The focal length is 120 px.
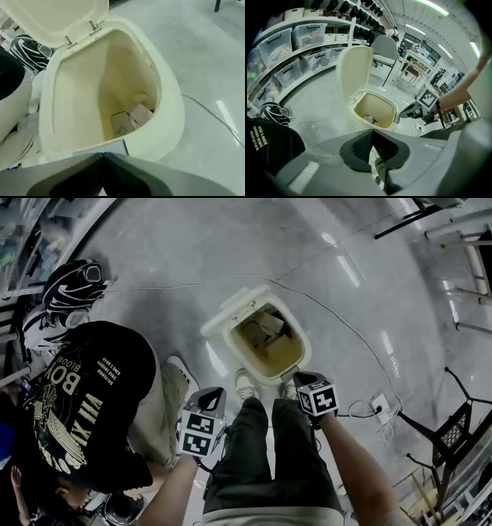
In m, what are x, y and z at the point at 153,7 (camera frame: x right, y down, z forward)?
(0.280, -0.739, 0.867)

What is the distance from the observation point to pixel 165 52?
64.9cm

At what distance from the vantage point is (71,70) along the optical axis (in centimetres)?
27.7

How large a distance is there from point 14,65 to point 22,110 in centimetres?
21.3

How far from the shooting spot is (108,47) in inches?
10.78

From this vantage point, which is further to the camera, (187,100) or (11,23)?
(11,23)

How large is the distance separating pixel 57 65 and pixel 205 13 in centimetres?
97.9

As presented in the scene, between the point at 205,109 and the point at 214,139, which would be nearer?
the point at 214,139

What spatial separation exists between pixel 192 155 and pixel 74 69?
49.5 cm

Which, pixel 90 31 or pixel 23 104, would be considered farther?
pixel 23 104

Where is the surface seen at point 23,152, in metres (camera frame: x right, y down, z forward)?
(-0.475, 0.278, 0.452)

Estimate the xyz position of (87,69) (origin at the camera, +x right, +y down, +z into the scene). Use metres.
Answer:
(-0.090, -0.075, 0.299)

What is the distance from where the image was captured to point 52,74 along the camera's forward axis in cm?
23.5

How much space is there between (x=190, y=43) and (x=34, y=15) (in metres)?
0.72

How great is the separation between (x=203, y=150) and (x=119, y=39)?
0.48 meters

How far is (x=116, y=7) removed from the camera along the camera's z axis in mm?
1072

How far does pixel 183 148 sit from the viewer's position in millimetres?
436

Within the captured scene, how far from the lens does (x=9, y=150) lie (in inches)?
15.53

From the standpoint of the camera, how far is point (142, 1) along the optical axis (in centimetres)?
97.0

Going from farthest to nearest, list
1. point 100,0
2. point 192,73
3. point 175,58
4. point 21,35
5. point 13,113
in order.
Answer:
point 21,35 → point 175,58 → point 192,73 → point 13,113 → point 100,0

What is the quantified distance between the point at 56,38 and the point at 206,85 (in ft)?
1.95

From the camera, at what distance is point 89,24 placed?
23.9 centimetres

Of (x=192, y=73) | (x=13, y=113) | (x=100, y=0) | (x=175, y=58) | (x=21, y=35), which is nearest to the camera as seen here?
(x=100, y=0)
